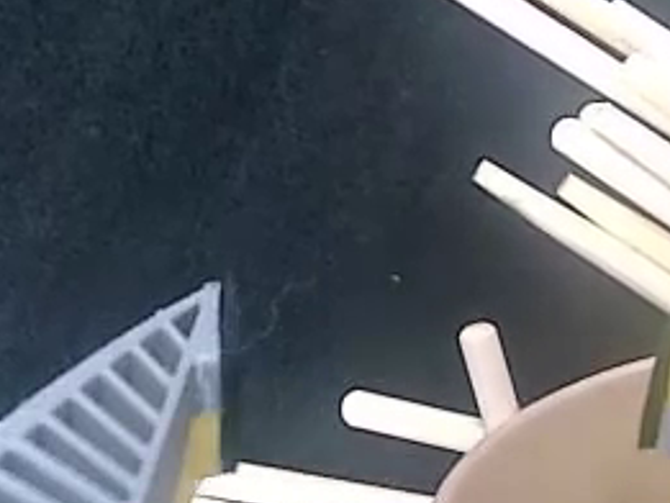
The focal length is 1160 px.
Prompt: Please report the distance between the lens and point (x=607, y=204).
1. 29.7 cm 2. 18.0 cm 3. 49.1 cm
Response: 2.

Prompt: Please report the distance between the lens and point (x=124, y=132).
1. 17.7 cm 2. 12.0 cm
Response: 1.

Prompt: Please report the distance between the lens and point (x=414, y=211).
1. 9.2 cm 2. 18.0 cm
Response: 2.

Prompt: Please report the distance between the lens and point (x=594, y=93).
1. 17.9 cm 2. 38.5 cm
Response: 1.

Prompt: Please report the distance between the lens and point (x=24, y=250).
1. 2.6 cm 2. 9.4 cm 3. 5.0 cm 4. 17.8 cm
Response: 4.

Prompt: Please report the distance between the lens and point (x=360, y=227).
1. 26.4 cm 2. 17.9 cm
Response: 2.

Prompt: How far away does point (x=532, y=183) sit from the point where this was shot?
1. 8.8 cm 2. 12.5 cm 3. 18.0 cm
Response: 3.

